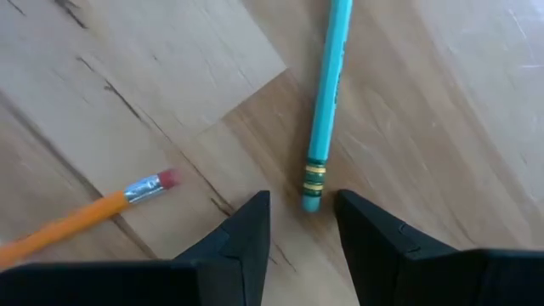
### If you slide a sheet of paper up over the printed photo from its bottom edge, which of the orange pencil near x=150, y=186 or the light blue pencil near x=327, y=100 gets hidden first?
the orange pencil

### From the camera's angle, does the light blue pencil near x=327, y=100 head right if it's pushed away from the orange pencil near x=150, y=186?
yes

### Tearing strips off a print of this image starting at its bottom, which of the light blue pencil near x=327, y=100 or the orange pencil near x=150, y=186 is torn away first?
the orange pencil

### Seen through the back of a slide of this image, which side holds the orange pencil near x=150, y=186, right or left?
right

